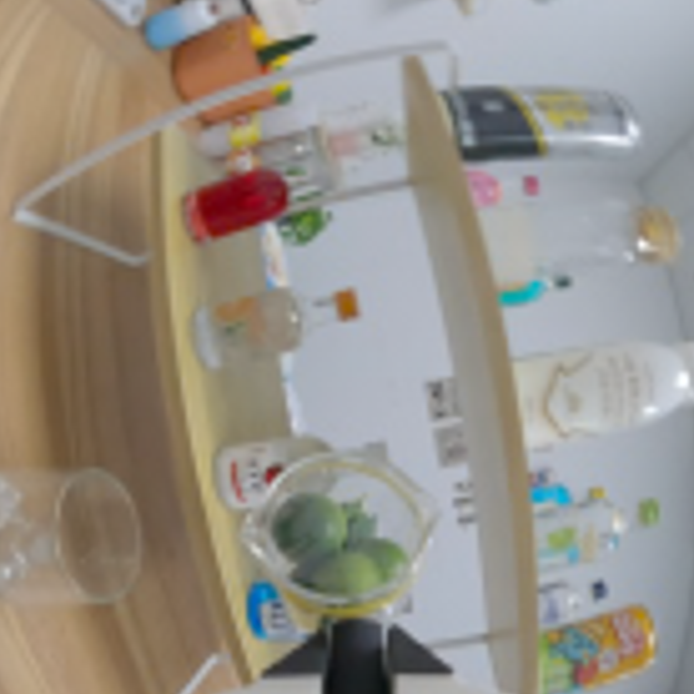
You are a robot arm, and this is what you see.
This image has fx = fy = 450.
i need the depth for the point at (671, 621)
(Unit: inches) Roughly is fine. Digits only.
65
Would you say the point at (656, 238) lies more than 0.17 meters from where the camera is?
Yes.
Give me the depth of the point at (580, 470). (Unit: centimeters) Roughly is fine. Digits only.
186
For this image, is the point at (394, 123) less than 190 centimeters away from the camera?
Yes.
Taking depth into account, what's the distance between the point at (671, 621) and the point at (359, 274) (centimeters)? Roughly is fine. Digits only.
271
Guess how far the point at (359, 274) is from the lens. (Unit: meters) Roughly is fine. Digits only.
2.11
